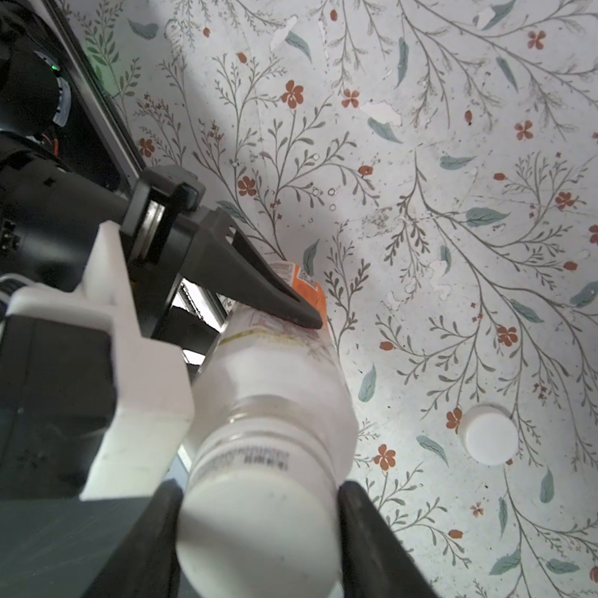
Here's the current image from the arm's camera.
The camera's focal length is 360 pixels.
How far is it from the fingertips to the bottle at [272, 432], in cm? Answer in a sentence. The separation between the fingertips and the bottle at [272, 432] measures 2.0 centimetres.
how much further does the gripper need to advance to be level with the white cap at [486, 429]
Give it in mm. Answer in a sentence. Only counting the approach direction, the white cap at [486, 429] is forward of the fingertip plane by 144 millimetres.
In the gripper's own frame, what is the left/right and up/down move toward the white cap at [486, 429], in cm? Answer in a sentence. The alignment correction needed for the white cap at [486, 429] in the gripper frame is 17.2 centimetres to the right and 11.8 centimetres down.
